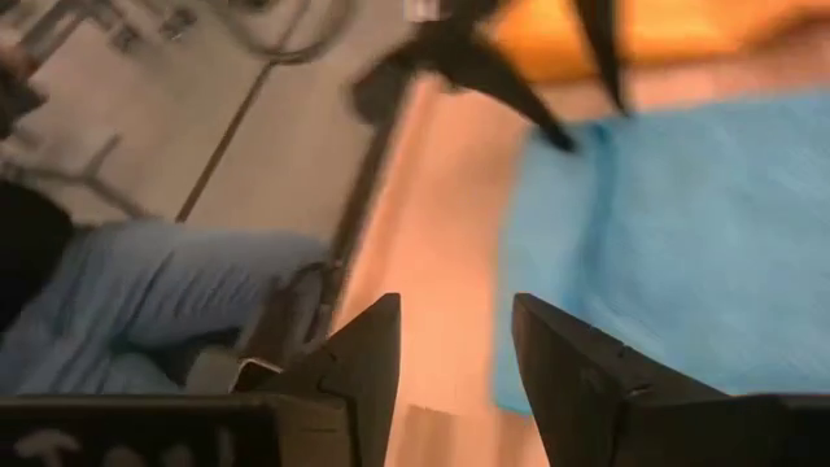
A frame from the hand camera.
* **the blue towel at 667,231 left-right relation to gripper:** right
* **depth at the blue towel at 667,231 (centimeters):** 19.2
